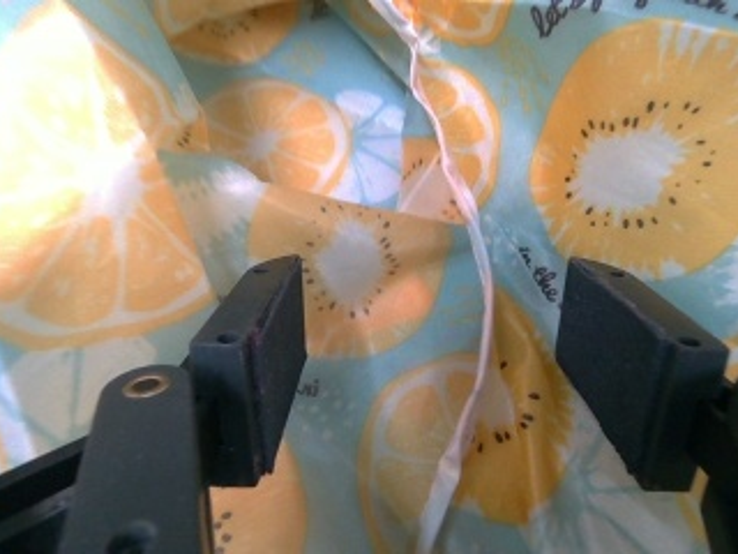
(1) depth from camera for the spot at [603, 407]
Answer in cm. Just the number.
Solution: 8.0
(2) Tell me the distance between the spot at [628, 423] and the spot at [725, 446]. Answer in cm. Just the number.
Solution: 1.4
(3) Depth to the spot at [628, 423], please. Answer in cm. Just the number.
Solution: 7.3
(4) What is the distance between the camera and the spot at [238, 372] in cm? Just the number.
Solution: 6.7
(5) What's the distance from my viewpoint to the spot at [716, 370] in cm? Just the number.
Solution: 6.4
